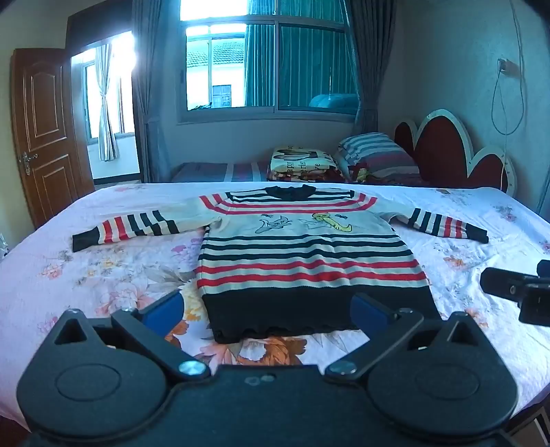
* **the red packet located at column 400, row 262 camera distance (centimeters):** Not in this picture
* **Euclidean the spot at pixel column 170, row 73–the spot at pixel column 99, row 84 (centimeters):** 225
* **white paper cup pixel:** No white paper cup in this image
* **floral-sheeted bed pixel:** column 113, row 275
* **the spot at pixel column 280, row 68 depth (from camera) (centimeters):** 192
